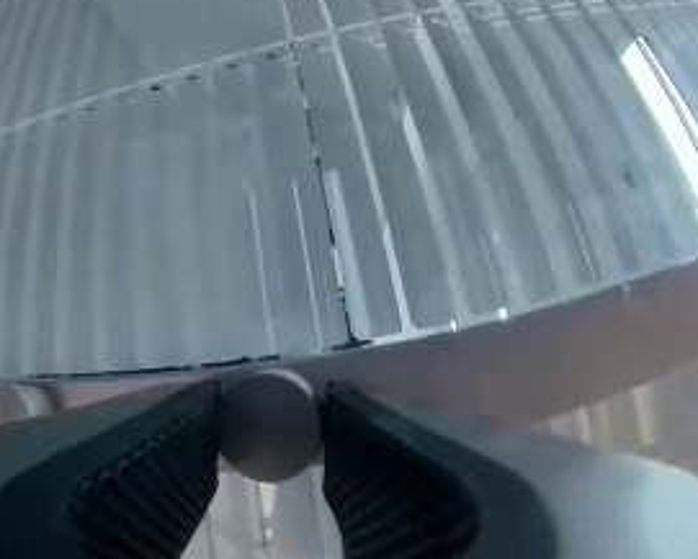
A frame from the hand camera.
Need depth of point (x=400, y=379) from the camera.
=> 12.2cm
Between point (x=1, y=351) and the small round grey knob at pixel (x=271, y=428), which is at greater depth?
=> point (x=1, y=351)
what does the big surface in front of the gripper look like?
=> it's a shiny, pale grey-blue surface with long ribs or grooves and a curved-looking edge.
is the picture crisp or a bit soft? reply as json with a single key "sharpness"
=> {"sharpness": "a bit soft"}
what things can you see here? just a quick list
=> dark gripper fingers, a round grey knob-like piece, a ribbed shiny panel
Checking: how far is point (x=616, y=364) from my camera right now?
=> 12.1cm
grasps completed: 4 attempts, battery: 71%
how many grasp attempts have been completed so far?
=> 4 grasp attempts have been completed so far.
